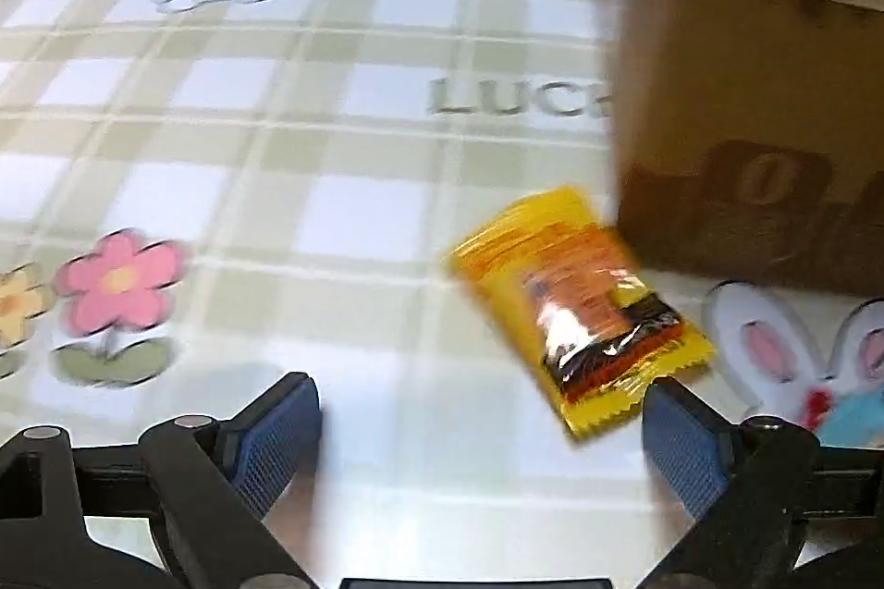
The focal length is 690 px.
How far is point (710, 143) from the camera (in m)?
0.16
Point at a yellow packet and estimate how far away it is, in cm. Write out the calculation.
Pixel: (581, 312)
Endpoints: (516, 352), (635, 266)
Apparent span = √((635 - 516)² + (352 - 266)²) = 147 px
Physical span ≈ 4.0 cm
Depth = focal length · physical span / apparent span = 690 · 4.0 / 147 = 18.8 cm
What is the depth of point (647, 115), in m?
0.16
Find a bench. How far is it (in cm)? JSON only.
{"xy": [197, 118], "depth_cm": 23.6}
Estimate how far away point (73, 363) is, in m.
0.17
